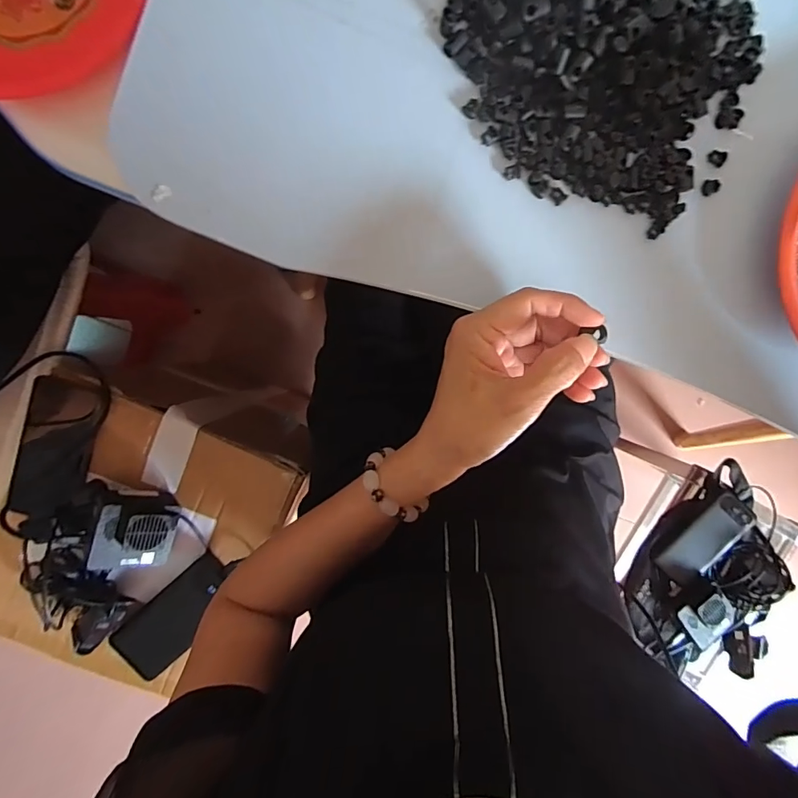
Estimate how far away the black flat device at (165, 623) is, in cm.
56.6
